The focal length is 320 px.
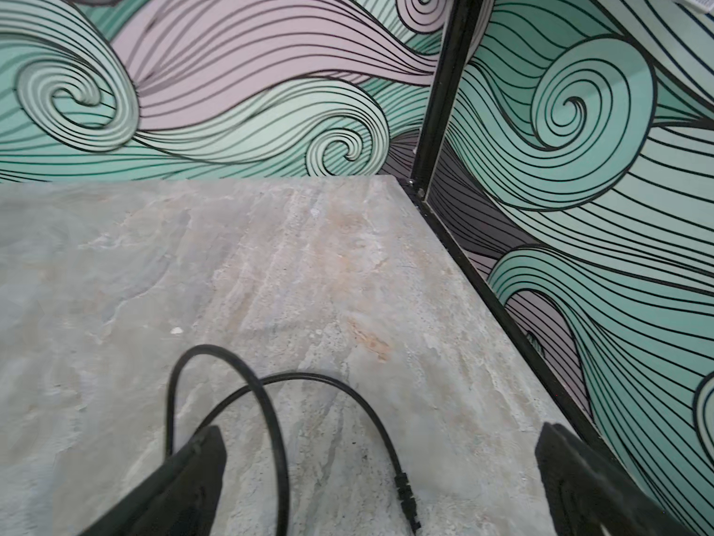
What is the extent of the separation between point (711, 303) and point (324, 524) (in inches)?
12.72

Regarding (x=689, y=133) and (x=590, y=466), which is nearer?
(x=590, y=466)

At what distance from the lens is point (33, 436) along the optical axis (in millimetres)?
230

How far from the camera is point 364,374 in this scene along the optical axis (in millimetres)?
286

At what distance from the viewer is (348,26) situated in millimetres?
423

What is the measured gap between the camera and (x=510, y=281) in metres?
0.420

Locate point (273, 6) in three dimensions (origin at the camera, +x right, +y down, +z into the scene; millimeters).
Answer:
(-101, -301, 392)

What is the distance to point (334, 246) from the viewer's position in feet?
1.322

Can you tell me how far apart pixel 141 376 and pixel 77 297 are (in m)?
0.109

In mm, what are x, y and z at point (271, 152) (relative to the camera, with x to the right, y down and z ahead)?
(-131, -169, 504)

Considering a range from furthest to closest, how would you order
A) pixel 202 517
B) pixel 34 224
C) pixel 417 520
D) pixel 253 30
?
pixel 253 30, pixel 34 224, pixel 417 520, pixel 202 517

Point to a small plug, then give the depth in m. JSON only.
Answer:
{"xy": [406, 501], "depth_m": 0.216}

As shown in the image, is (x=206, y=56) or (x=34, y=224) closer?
(x=34, y=224)

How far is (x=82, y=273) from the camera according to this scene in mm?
329

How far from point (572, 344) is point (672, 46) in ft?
0.886

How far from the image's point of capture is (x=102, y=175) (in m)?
0.458

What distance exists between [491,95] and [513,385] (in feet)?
1.152

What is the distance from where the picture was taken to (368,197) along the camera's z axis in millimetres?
494
